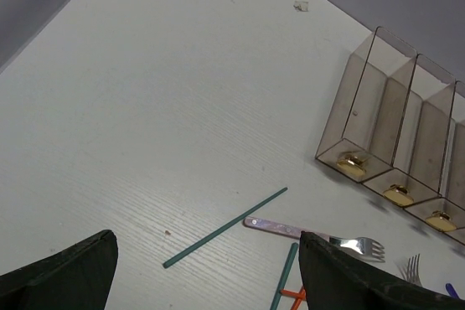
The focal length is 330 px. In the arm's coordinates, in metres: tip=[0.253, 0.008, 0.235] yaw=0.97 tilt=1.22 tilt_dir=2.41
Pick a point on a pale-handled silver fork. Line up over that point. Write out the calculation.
Pale-handled silver fork: pixel (364, 248)
Going straight down, the gripper lands at: (144, 279)
Offset right in the picture ≈ 0.280 m
Offset up in the picture ≈ 0.045 m
Picture right, in the arm's axes = (cos(yaw), sin(yaw)) = (cos(0.97), sin(0.97)) = (0.565, 0.825)
Picture up, in the arm's axes = (-sin(yaw), cos(yaw)) = (-0.825, 0.565)
Move = offset right × picture right + offset up × picture up = 0.280 × (0.565, 0.825) + 0.045 × (-0.825, 0.565) = (0.121, 0.256) m
Target = tip + move = (0.253, 0.008) + (0.121, 0.256) = (0.374, 0.264) m
Length of the move = √(0.121² + 0.256²) = 0.283 m
Lined up before moving (within 0.02 m)? 0.283 ≥ 0.02, so no
